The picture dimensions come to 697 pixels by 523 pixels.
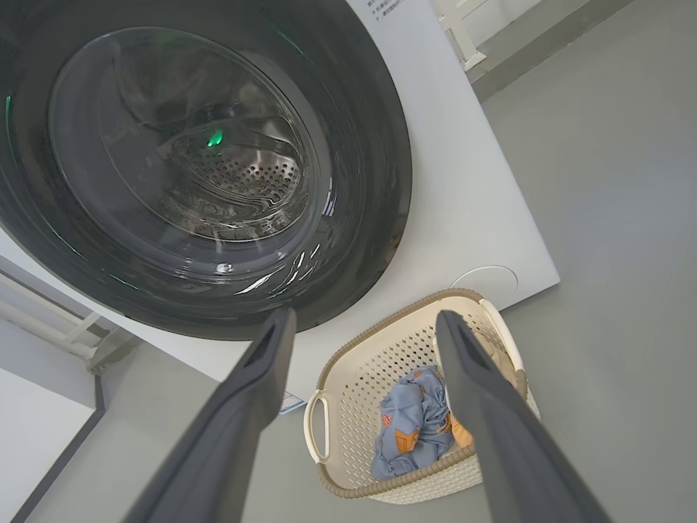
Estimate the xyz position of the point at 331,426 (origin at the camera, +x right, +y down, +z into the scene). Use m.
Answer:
(-0.024, 0.235, 0.514)

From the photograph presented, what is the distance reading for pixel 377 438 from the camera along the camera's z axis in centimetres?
51.0

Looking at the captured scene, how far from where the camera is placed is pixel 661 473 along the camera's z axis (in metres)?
0.339

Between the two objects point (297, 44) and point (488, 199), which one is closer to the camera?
point (297, 44)

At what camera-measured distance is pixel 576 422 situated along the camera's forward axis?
417mm

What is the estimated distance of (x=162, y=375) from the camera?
1.255 m

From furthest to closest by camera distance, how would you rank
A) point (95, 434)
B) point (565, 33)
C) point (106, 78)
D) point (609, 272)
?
point (95, 434) → point (565, 33) → point (609, 272) → point (106, 78)

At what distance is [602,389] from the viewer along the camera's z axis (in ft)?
1.381

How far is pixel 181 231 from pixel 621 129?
802 millimetres

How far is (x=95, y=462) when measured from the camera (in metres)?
1.171

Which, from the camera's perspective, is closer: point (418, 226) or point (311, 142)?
point (311, 142)

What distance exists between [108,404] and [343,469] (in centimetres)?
136.0

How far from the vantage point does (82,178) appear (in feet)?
1.384

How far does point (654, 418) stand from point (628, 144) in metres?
0.498

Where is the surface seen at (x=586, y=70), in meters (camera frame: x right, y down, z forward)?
(0.587, -0.471, 0.861)

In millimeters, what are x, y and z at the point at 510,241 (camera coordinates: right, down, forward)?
(217, -27, 479)

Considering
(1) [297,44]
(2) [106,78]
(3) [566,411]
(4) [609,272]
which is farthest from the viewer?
(4) [609,272]

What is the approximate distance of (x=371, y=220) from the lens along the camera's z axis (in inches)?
15.79

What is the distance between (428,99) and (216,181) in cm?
28.2

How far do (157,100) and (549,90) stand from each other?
0.929 m

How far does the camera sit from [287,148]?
0.431m

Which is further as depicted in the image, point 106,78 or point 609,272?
point 609,272

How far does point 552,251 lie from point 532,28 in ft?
2.726
